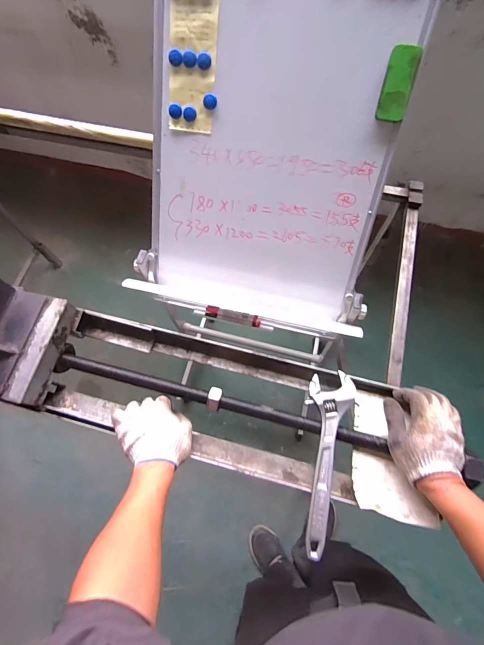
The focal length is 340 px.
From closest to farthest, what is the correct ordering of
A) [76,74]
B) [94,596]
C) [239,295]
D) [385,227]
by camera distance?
[94,596] → [239,295] → [385,227] → [76,74]

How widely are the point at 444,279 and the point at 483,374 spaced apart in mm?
466

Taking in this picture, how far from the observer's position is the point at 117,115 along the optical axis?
1.491 metres

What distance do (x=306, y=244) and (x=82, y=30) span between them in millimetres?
1245

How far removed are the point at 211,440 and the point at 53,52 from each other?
1644 mm

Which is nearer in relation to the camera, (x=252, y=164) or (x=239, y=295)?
(x=252, y=164)

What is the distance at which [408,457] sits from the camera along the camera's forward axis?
0.519 meters

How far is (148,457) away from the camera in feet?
1.789

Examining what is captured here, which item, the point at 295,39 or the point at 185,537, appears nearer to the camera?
the point at 295,39

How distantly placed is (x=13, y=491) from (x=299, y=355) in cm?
129.9

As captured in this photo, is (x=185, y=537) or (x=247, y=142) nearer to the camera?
(x=247, y=142)

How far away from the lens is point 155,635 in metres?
0.311

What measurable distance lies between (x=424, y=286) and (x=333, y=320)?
112.1 centimetres

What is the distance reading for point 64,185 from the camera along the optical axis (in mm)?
1950

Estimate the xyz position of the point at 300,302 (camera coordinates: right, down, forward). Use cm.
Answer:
(14.3, -4.9, 81.8)

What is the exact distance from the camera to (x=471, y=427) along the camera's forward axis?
153.2 cm

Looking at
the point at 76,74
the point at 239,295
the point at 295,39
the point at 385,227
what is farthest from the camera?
the point at 76,74

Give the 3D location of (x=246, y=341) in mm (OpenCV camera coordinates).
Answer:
(18, 69, 1244)

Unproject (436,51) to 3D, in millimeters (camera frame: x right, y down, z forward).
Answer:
(600, -834, 1037)

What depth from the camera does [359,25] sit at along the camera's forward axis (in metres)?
0.580

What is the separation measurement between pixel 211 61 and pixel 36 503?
5.336ft

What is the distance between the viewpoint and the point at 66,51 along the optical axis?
1330 mm

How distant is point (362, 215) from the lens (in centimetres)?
70.2
